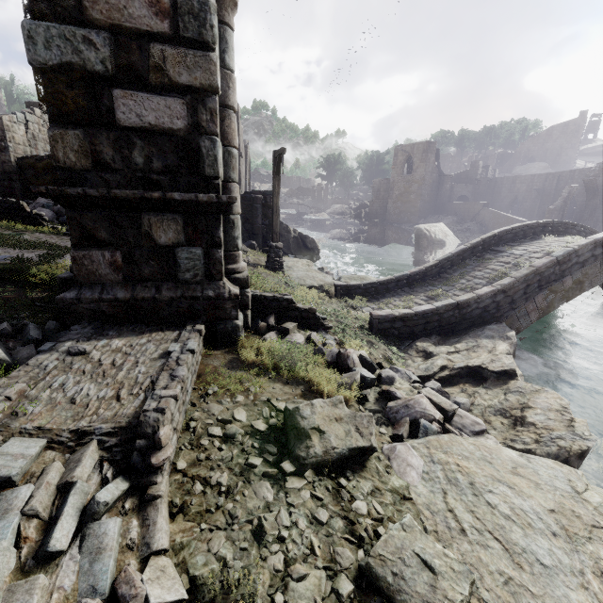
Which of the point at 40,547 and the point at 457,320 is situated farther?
the point at 457,320

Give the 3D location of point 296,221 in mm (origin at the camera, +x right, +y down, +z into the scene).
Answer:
(-914, -14045, 53188)

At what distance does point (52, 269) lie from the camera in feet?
22.4

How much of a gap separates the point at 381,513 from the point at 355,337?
4904 mm

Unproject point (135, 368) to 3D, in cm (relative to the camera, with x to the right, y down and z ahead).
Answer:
(-228, 93, 414)

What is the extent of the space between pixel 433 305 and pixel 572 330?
1053 cm

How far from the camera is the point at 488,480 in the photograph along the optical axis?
3.89 metres

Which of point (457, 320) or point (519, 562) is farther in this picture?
point (457, 320)

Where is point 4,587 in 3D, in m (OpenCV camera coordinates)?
(-1.90, 1.83, 1.93)

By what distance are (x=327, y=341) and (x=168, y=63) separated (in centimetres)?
583

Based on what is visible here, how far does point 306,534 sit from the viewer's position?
9.25 feet

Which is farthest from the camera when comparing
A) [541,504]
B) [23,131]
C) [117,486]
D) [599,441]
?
[23,131]

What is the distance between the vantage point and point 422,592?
2.38m

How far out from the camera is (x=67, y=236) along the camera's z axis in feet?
32.7

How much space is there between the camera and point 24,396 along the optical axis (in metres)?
3.32

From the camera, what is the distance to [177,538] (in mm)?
2637

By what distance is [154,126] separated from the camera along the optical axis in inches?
190

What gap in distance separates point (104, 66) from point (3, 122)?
1423 cm

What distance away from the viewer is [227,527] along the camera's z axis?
9.14 ft

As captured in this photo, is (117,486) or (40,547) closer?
(40,547)

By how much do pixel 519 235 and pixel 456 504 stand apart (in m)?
13.9

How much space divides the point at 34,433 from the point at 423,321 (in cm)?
926

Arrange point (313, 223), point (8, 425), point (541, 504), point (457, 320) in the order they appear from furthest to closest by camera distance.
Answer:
point (313, 223), point (457, 320), point (541, 504), point (8, 425)
